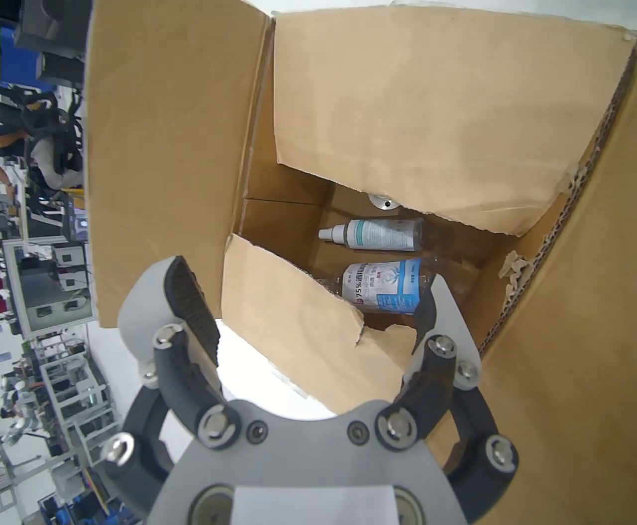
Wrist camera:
**Question:** How far away from the viewer does point <145, 254> sit?
**Answer:** 8.5 inches.

**Question:** From the viewpoint of this shot, is point <95, 492> under 50 inches away? (Y/N)
**Answer:** N.

**Question:** Which sits closer to the camera, point <310, 90> or point <436, 392>, in this frame?
**Answer:** point <436, 392>

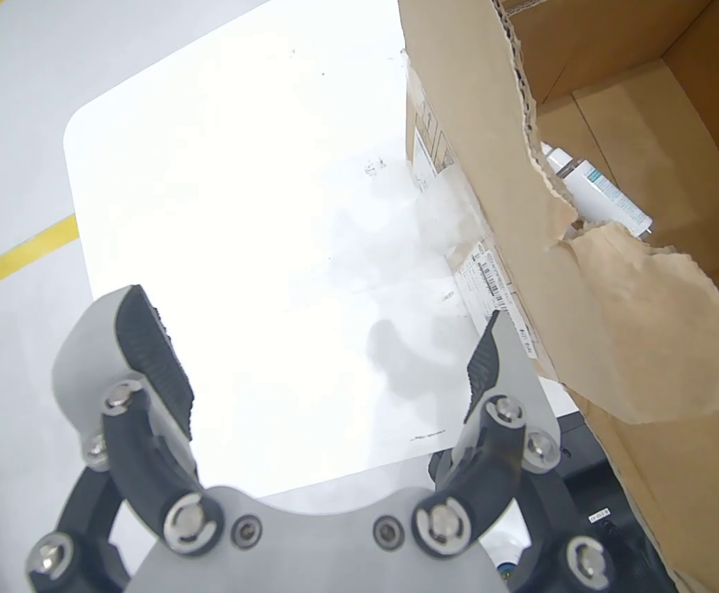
**Question:** How far away from the viewer does the white spray bottle at pixel <598, 196> sit?
**Answer:** 12.1 inches.

**Question:** From the viewpoint of this shot, is point <190, 26> under 80 inches away? (Y/N)
**Answer:** Y.

**Question:** Which sits closer to the camera, point <105, 56> or point <148, 222>, in this frame?
**Answer:** point <148, 222>

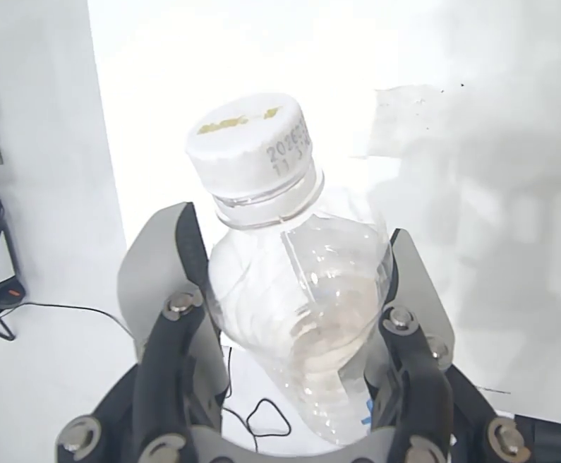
**Question:** How far away from the viewer does point <164, 29> sit?
**Answer:** 11.1 inches.

**Question:** From the viewpoint of this shot, is the white table at pixel <294, 1> under 6 inches away? (Y/N)
**Answer:** N.

**Question:** Which sits closer to the camera, point <238, 112> or point <304, 4>, in this frame?
**Answer:** point <238, 112>

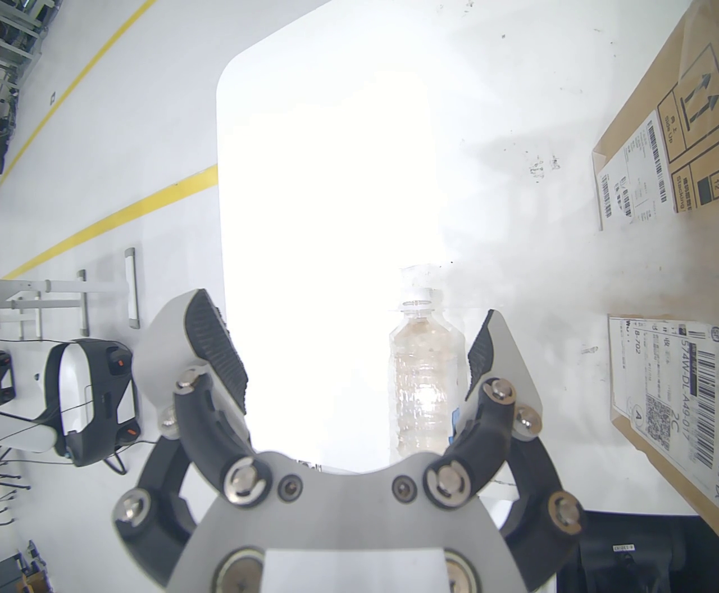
**Question:** How far away from the viewer does point <562, 225> sit?
**Answer:** 9.0 inches.

**Question:** From the viewpoint of this shot, is point <566, 314> under 18 inches away? (Y/N)
**Answer:** Y.

**Question:** Which sits closer to the camera, point <392, 157> or point <256, 325>, in this frame?
**Answer:** point <392, 157>

